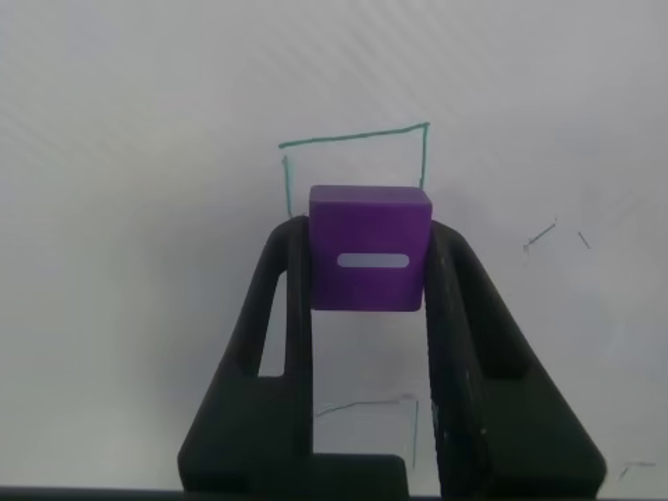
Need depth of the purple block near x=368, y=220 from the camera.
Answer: That's 10.8 centimetres.
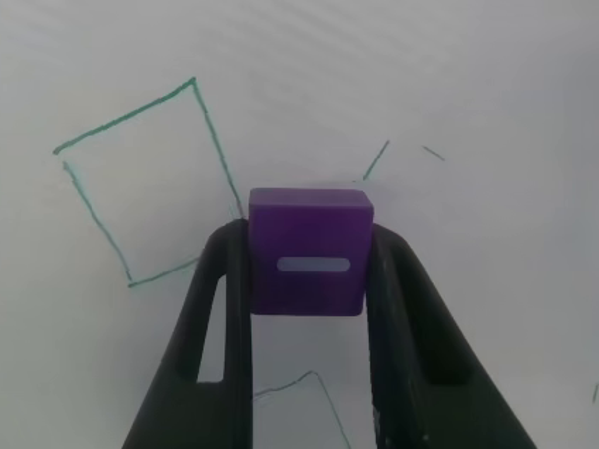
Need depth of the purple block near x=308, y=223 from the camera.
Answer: That's 10.7 centimetres.
